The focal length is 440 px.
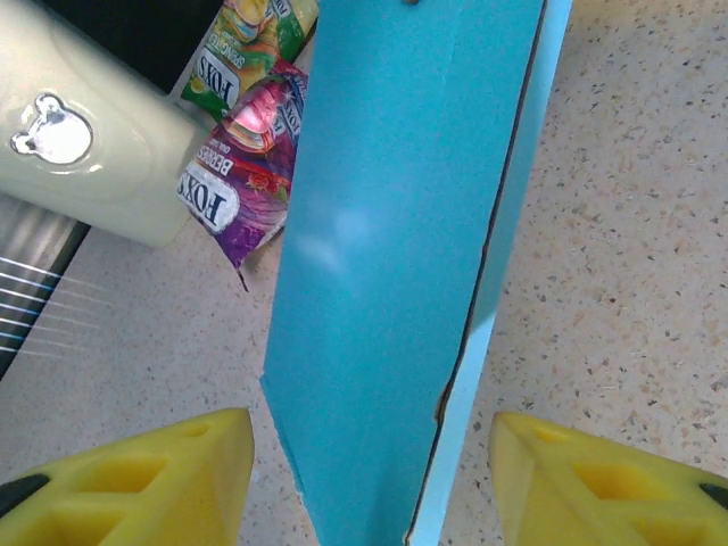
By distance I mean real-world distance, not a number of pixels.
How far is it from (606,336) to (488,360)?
0.049 meters

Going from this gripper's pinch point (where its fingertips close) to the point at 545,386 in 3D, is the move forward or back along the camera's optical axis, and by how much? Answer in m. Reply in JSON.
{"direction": "forward", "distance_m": 0.088}

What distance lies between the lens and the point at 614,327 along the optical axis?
0.570 ft

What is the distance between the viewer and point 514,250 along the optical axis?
0.209m

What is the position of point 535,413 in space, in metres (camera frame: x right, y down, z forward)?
(0.070, 0.058, 0.180)

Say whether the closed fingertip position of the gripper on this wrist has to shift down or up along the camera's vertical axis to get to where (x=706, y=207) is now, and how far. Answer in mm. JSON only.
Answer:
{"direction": "up", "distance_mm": 59}

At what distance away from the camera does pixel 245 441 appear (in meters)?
0.090

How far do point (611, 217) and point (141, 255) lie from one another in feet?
1.322

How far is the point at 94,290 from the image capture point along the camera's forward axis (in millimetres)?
464

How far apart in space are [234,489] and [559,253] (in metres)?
0.166

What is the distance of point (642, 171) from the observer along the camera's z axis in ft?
0.615

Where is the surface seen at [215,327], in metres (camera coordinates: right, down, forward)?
(-0.108, 0.040, 0.323)

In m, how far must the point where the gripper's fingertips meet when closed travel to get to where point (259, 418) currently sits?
0.193

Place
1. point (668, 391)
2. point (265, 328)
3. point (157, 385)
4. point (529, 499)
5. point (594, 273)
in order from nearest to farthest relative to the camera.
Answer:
point (529, 499) < point (668, 391) < point (594, 273) < point (265, 328) < point (157, 385)

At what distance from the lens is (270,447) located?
255 millimetres

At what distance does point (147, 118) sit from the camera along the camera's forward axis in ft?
1.107

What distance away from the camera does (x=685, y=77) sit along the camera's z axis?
19.0cm

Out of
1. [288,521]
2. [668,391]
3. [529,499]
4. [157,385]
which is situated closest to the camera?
[529,499]

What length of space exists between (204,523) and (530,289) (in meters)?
0.166

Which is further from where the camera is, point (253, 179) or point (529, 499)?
point (253, 179)

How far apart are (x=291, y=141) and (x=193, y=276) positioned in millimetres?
144

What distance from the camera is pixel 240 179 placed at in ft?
0.969

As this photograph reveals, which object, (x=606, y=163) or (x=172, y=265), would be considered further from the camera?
(x=172, y=265)

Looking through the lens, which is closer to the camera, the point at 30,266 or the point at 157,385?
the point at 157,385

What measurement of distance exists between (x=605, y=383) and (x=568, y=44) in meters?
0.173

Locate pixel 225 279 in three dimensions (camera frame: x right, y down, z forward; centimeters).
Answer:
(-10.4, 0.5, 33.5)

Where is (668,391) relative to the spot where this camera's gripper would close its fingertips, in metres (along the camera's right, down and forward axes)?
(0.108, 0.009, 0.064)
